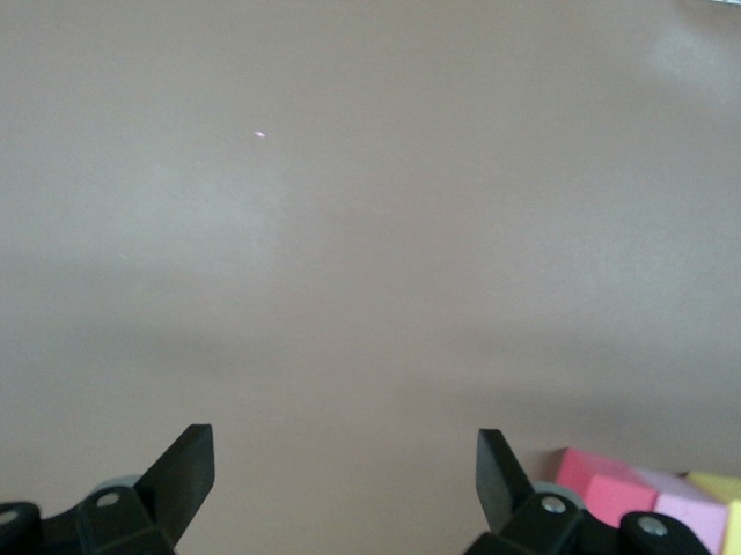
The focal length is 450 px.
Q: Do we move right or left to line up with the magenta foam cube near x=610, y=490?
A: Right.
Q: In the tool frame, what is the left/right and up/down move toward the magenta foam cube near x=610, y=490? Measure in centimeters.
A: 22.7 cm right, then 15.1 cm down.
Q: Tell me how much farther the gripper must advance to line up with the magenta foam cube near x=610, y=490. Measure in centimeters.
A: About 23.3 cm.
